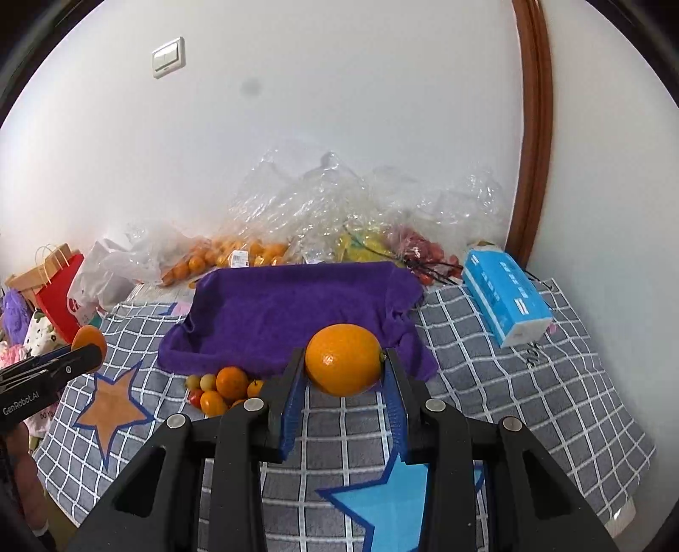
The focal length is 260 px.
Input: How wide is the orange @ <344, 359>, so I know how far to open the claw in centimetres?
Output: 3.2 cm
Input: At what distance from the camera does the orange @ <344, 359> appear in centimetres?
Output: 10.0 cm
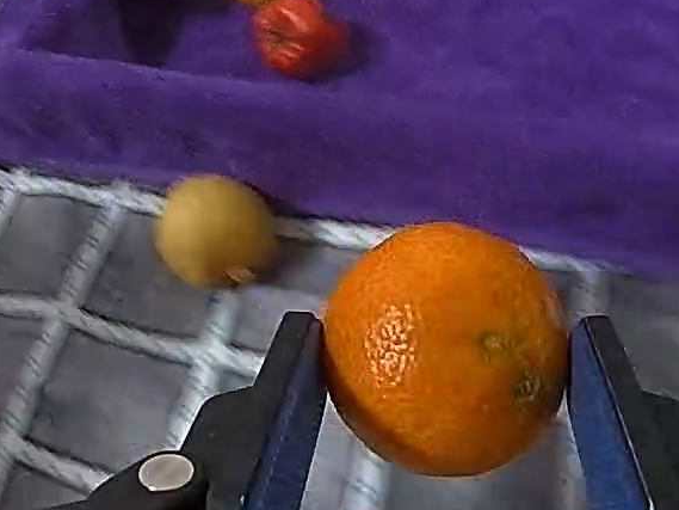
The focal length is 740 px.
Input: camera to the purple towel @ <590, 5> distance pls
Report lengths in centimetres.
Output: 22.6 cm
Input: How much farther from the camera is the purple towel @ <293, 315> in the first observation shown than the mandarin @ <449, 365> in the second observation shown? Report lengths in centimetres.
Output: 29.7 cm
